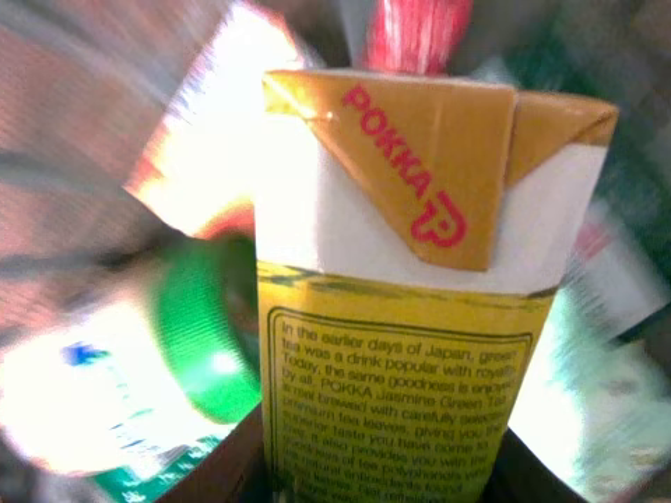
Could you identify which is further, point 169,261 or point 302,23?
point 302,23

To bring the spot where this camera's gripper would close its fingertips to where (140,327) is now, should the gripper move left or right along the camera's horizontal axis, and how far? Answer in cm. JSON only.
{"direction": "left", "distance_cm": 6.8}

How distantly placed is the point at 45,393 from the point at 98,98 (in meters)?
0.099

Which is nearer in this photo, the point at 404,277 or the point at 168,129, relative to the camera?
the point at 404,277

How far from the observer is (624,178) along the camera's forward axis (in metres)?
0.198

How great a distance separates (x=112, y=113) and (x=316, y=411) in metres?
0.110

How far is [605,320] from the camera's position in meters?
0.201

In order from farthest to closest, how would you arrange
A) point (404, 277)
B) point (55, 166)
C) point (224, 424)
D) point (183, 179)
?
point (183, 179) → point (224, 424) → point (55, 166) → point (404, 277)

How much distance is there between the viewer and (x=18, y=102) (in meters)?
0.105

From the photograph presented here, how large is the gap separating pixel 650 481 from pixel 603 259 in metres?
0.096

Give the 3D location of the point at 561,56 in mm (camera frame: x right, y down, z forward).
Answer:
(101, -87, 195)

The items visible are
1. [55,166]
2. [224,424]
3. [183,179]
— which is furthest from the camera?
[183,179]

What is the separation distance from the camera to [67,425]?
0.155 meters

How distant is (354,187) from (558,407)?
0.184m

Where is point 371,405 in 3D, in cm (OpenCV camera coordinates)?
(0.5, 2.1, 6.1)

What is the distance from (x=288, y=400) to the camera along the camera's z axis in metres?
0.064

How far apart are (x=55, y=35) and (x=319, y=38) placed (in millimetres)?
116

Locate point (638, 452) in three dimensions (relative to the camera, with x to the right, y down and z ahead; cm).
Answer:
(13.1, 8.7, 18.6)

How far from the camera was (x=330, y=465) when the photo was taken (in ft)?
0.213

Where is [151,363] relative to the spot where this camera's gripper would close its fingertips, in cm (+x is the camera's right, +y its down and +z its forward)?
(-6.3, 0.2, 5.2)

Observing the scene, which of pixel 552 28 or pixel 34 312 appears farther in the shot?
pixel 552 28

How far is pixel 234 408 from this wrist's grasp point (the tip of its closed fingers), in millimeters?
71

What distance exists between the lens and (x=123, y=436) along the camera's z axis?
6.13 inches

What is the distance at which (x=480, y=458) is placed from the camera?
0.206 ft

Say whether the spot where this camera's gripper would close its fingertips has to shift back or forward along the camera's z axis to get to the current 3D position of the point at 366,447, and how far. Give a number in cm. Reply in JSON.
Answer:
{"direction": "back", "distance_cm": 3.2}

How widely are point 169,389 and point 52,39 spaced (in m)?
0.101

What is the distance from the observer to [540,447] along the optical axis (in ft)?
0.631
